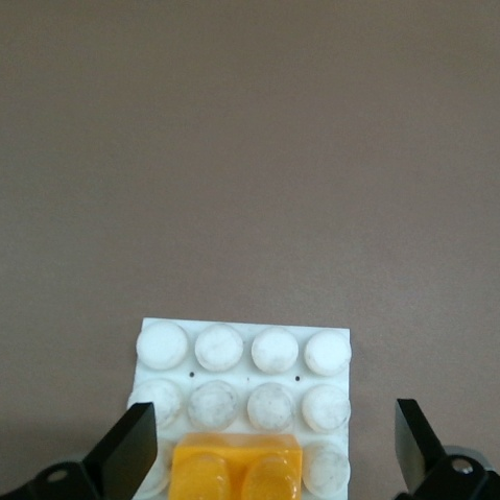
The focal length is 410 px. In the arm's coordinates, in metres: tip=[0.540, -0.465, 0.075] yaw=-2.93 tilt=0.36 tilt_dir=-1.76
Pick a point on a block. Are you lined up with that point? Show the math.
Block: at (236, 470)
Going straight down, the gripper lands at: (269, 395)
Gap right in the image ≈ -0.017 m
Gap up in the image ≈ -0.030 m
Image right, in the arm's axes = (cos(yaw), sin(yaw)) = (cos(-2.93), sin(-2.93)) = (-0.978, -0.210)
Image up, in the arm's axes = (-sin(yaw), cos(yaw)) = (0.210, -0.978)
Move = gap right × image right + gap up × image up = -0.017 × (-0.978, -0.210) + (-0.030) × (0.210, -0.978) = (0.010, 0.033) m
Goal = tip + move = (0.540, -0.465) + (0.010, 0.033) = (0.550, -0.432) m
Length of the move = √(0.010² + 0.033²) = 0.034 m
Lined up (within 0.02 m)? 0.034 ≥ 0.02, so no
